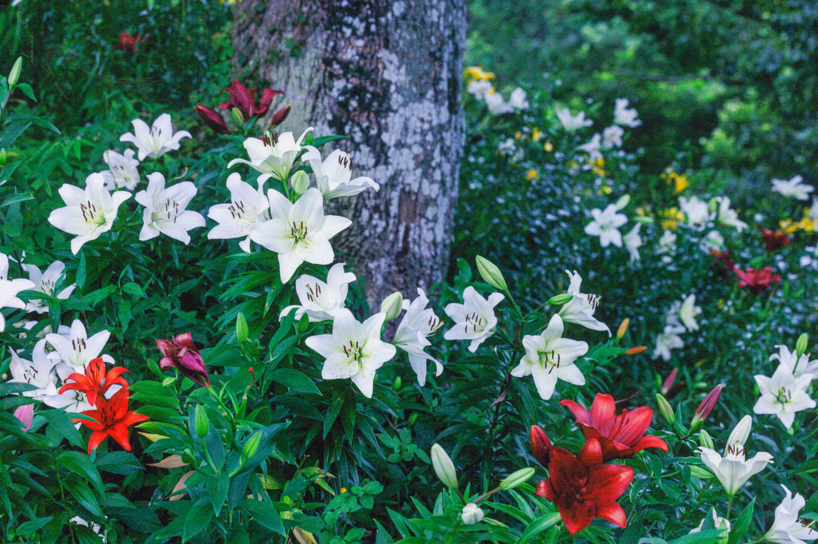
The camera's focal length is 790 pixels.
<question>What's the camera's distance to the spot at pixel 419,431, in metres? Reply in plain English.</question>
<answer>The camera is separated from the spot at pixel 419,431 by 1.59 metres.</answer>
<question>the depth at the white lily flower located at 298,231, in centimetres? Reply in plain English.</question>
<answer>The range from the camera to the white lily flower located at 298,231 is 131 centimetres.</answer>
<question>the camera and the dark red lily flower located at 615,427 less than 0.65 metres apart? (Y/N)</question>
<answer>N.</answer>
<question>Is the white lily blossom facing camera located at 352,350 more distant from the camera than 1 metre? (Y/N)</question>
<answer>Y.</answer>
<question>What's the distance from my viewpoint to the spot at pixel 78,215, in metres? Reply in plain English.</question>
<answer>From the lens, the spot at pixel 78,215 is about 1.42 metres away.</answer>
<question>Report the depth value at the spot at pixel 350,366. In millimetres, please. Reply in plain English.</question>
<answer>The distance from the camera to the spot at pixel 350,366 is 1265 millimetres.</answer>
